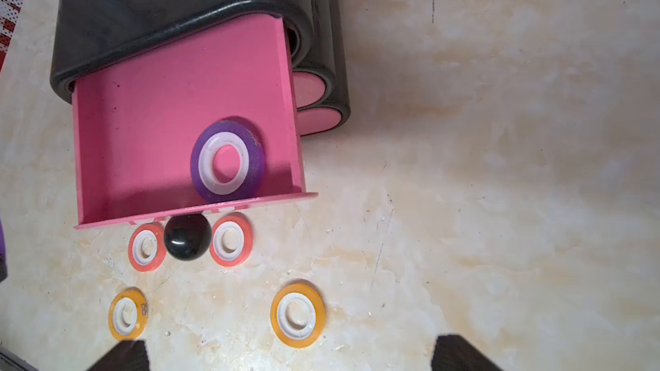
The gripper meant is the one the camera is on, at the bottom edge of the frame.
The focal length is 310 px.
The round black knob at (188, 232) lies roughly 5.0 inches from the fingertips.
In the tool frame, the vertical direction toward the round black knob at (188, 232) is down.
